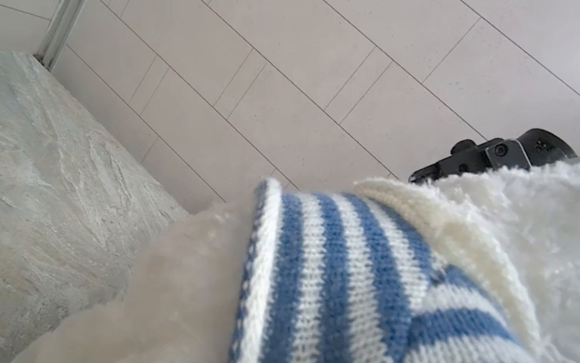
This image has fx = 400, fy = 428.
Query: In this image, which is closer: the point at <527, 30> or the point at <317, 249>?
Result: the point at <317, 249>
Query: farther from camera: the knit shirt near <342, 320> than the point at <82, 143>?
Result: nope
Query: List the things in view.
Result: Striped knit garment, fluffy white plush, black device, textured pale surface, line-patterned surface
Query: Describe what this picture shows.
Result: A fluffy white plush object wearing a blue and white striped knit garment is seen up close, with a black device behind it and a pale surface patterned with thin dark lines in the background.
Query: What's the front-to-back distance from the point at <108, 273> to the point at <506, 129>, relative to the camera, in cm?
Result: 24.2 cm
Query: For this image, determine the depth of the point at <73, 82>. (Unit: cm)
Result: 82.9 cm
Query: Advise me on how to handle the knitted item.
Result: Grip the fabric gently and avoid snagging or pulling its yarn loops.
